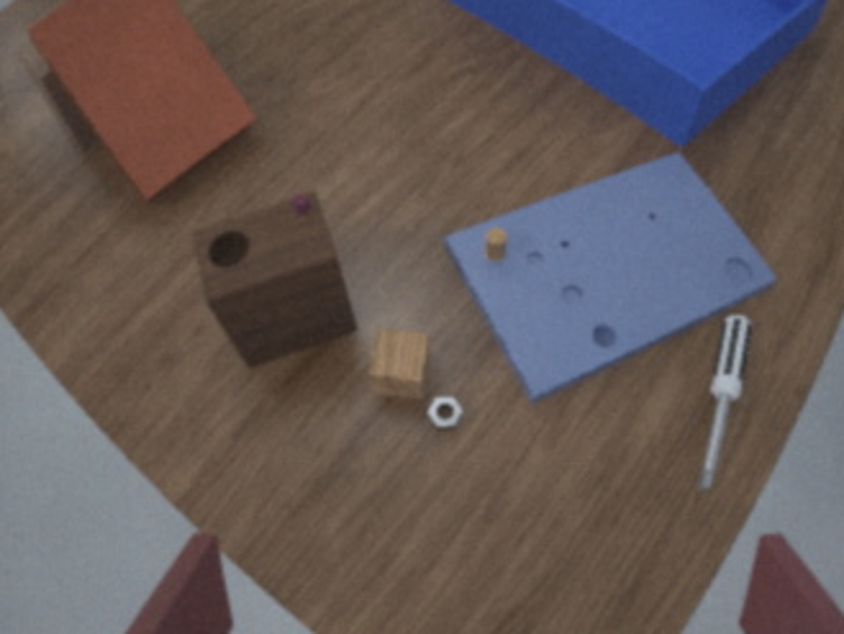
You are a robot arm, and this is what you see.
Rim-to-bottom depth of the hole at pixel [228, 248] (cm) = 1.5cm
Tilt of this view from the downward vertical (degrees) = 29°
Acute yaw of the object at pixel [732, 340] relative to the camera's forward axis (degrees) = 27°
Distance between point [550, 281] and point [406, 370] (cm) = 10.6cm
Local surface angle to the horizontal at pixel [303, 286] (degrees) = 90°
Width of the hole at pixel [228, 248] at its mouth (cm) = 2.3cm
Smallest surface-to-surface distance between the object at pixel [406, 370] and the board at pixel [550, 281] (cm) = 3.9cm
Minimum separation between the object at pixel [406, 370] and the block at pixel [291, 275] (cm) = 1.9cm
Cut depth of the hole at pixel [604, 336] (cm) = 0.8cm
